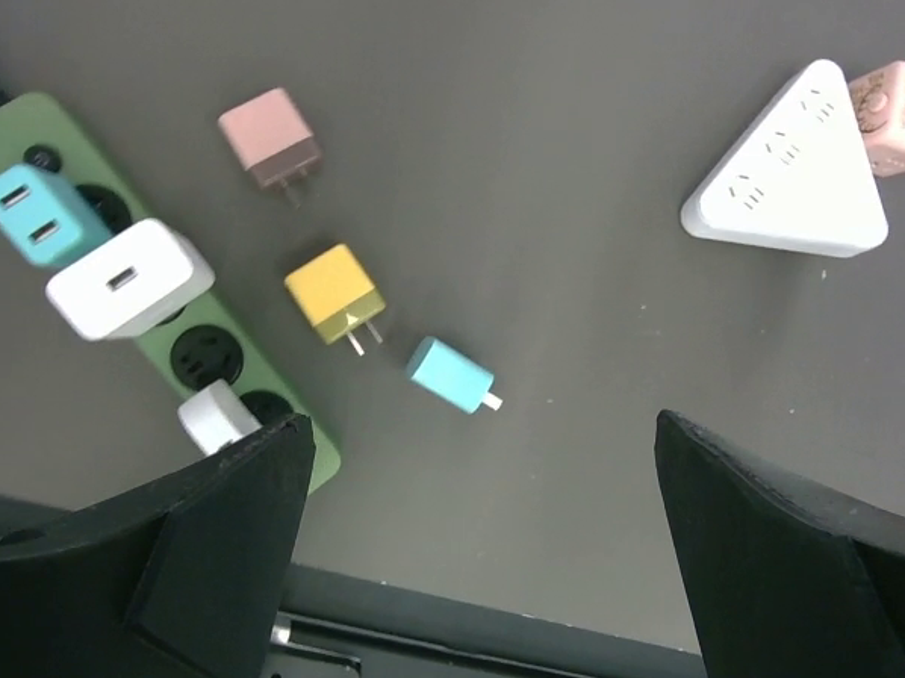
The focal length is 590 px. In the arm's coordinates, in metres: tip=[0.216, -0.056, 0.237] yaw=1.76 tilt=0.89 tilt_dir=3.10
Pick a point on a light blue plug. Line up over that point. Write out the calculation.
Light blue plug: at (35, 205)
Where the gripper would land: (385, 376)
Error right in the picture ≈ -0.158 m
Error up in the picture ≈ 0.080 m
Picture right, in the arm's axes = (cos(yaw), sin(yaw)) = (cos(1.76), sin(1.76)) = (-0.188, 0.982)
Picture up, in the arm's axes = (-sin(yaw), cos(yaw)) = (-0.982, -0.188)
Move = error right × picture right + error up × picture up = -0.158 × (-0.188, 0.982) + 0.080 × (-0.982, -0.188) = (-0.049, -0.170) m
New position = tip + move = (0.216, -0.056) + (-0.049, -0.170) = (0.167, -0.226) m
Distance to move = √((-0.049)² + (-0.170)²) = 0.177 m
Lined up before moving (within 0.02 m)? 0.177 ≥ 0.02, so no
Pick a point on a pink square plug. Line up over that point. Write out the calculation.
Pink square plug: at (902, 102)
Where the gripper would land: (385, 376)
Error right in the picture ≈ 0.335 m
Error up in the picture ≈ 0.181 m
Picture right, in the arm's axes = (cos(yaw), sin(yaw)) = (cos(1.76), sin(1.76)) = (-0.188, 0.982)
Picture up, in the arm's axes = (-sin(yaw), cos(yaw)) = (-0.982, -0.188)
Move = error right × picture right + error up × picture up = 0.335 × (-0.188, 0.982) + 0.181 × (-0.982, -0.188) = (-0.241, 0.295) m
New position = tip + move = (0.216, -0.056) + (-0.241, 0.295) = (-0.025, 0.239) m
Distance to move = √((-0.241)² + 0.295²) = 0.381 m
Lined up before moving (within 0.02 m)? 0.381 ≥ 0.02, so no
